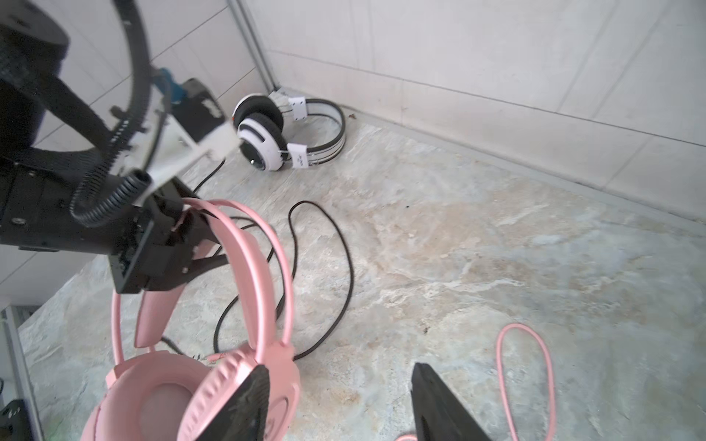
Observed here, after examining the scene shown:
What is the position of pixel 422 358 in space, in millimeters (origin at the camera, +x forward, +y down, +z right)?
(297, 136, 99)

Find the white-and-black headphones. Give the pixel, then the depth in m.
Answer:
[267, 140], 0.435 m

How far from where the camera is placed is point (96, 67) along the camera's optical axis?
45.0cm

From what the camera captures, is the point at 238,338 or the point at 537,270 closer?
the point at 537,270

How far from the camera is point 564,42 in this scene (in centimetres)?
28.2

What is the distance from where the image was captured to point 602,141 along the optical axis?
32.4 centimetres

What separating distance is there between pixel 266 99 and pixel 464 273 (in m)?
0.456

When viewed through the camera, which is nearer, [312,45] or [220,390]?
[220,390]

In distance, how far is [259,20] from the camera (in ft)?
1.849

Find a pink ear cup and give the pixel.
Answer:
(229, 385)

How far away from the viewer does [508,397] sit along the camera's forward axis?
26.3 cm

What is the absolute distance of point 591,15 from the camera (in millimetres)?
257

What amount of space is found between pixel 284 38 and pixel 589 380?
2.420ft

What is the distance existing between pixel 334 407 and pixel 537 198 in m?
0.384

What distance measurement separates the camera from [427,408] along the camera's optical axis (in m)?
0.077

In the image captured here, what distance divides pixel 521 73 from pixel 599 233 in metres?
0.219

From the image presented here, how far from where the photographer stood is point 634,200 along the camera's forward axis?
34.1 centimetres

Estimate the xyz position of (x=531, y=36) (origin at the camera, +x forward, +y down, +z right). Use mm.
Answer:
(296, -225, 227)

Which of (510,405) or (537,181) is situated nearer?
(510,405)
